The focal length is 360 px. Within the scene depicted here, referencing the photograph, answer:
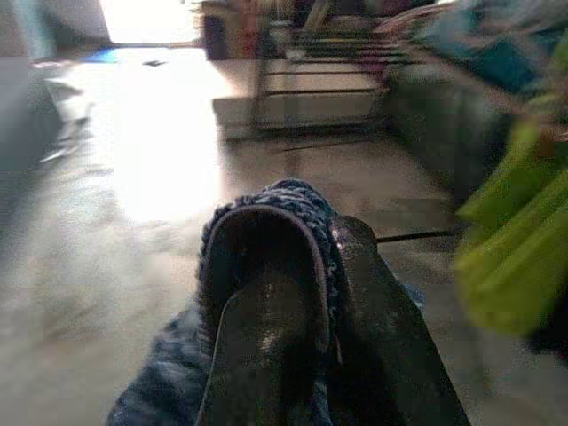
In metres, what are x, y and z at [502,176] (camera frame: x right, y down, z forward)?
(0.378, -0.064, 0.627)

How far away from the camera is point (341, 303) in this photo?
0.211ft

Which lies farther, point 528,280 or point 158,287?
point 158,287

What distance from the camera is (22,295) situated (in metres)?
0.883

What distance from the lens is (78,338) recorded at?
815mm

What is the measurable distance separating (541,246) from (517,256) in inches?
1.72

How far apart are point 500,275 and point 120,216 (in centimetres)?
103.1

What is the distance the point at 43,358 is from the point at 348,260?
3.115 ft

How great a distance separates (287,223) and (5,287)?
3.607 ft

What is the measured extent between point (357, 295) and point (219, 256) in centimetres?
3.0

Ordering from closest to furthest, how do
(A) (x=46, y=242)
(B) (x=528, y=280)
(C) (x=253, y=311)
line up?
(C) (x=253, y=311) → (B) (x=528, y=280) → (A) (x=46, y=242)

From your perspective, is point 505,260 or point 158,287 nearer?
point 505,260

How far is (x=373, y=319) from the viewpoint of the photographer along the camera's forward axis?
0.059 metres

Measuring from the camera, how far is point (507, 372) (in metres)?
0.823

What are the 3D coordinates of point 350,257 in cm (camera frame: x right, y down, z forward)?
(1.2, 0.9, 7.1)

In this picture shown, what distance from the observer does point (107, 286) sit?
0.914 metres

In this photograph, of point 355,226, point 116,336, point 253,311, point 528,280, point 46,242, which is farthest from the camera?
point 46,242

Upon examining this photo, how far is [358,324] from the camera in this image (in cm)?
6.0

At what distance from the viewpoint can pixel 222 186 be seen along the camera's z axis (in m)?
1.284

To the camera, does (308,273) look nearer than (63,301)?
Yes

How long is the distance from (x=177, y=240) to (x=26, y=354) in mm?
435

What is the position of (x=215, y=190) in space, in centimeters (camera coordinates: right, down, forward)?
(-25.0, -7.9, 126.3)

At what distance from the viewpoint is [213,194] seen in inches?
48.94
